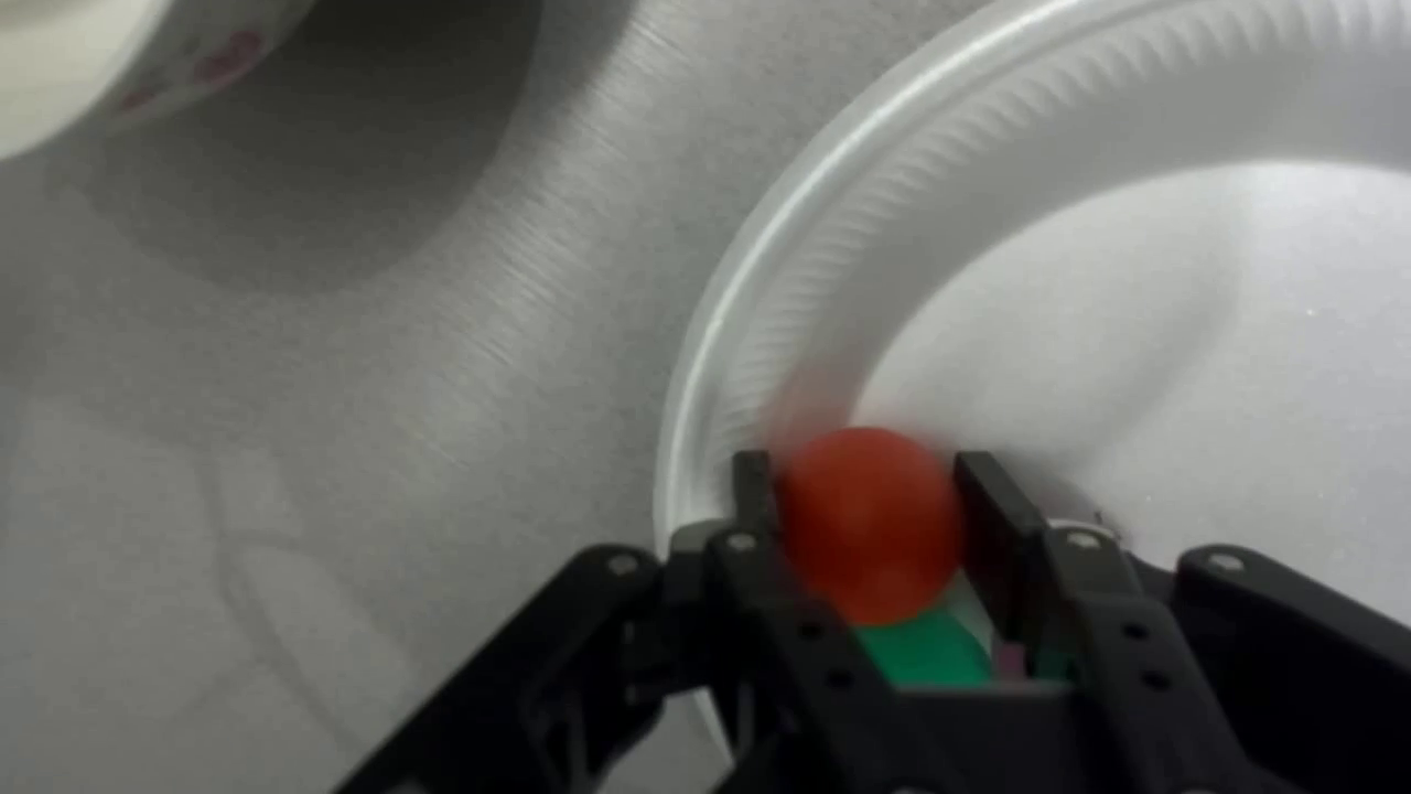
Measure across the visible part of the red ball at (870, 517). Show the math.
True size ≈ 3.7 cm
Endpoints: (857, 427), (887, 623)
Size in pixels = √((887 − 857)² + (623 − 427)²) = 198 px
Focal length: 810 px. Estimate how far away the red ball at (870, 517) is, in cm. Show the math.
Depth = focal length × true size ÷ size in pixels = 810 × 3.7 ÷ 198 = 15.1 cm
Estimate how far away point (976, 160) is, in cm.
13.8
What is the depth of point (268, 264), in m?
0.223
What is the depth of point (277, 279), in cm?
22.4
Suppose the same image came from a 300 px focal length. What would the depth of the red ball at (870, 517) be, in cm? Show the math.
Depth = focal length × true size ÷ size in pixels = 300 × 3.7 ÷ 198 = 5.6 cm
